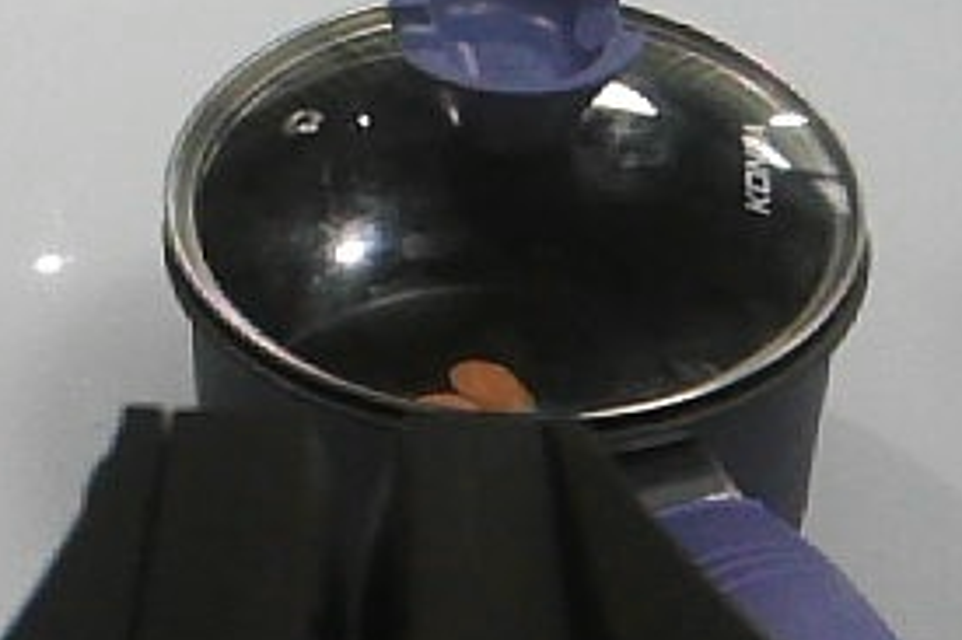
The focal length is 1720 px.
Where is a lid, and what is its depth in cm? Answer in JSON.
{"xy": [505, 173], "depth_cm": 40.2}
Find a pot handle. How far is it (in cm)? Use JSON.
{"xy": [785, 585], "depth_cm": 32.5}
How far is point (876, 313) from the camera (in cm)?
53.8
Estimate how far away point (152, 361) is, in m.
0.523
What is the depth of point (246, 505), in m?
0.101
